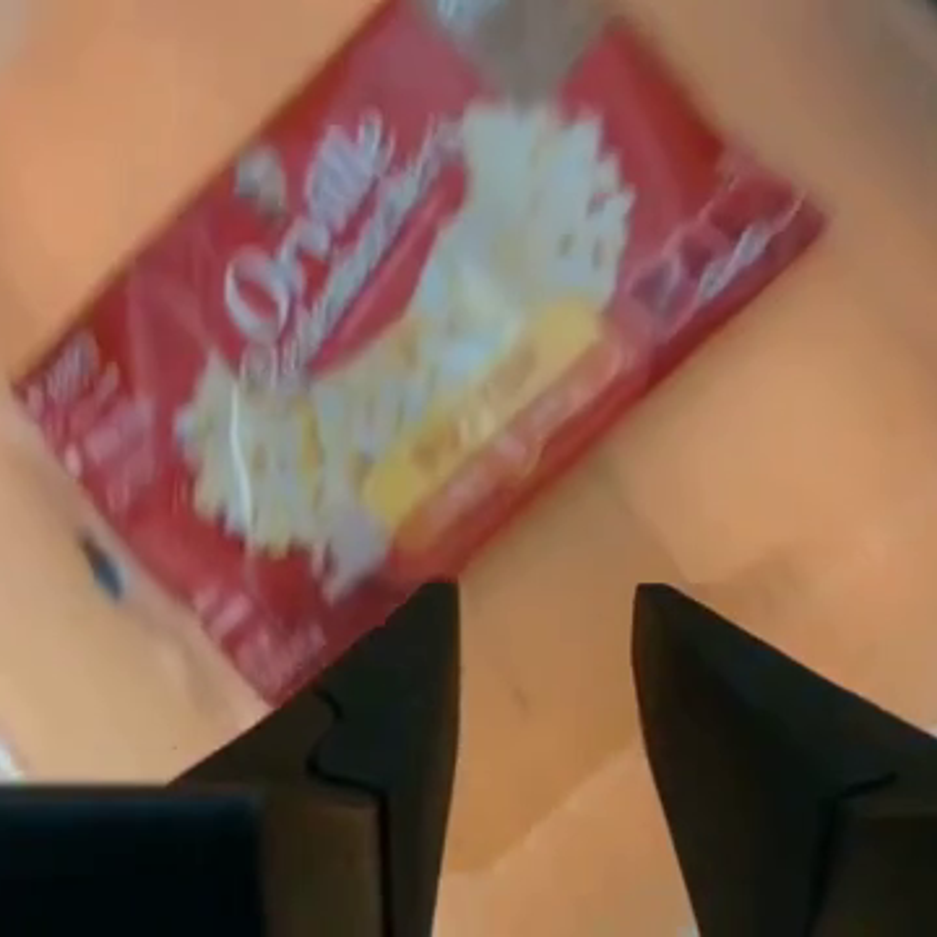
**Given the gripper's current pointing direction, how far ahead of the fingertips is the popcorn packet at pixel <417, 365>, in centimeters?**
9.1 cm.

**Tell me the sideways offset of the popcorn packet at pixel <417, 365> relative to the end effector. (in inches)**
My estimate is 0.9 in left.

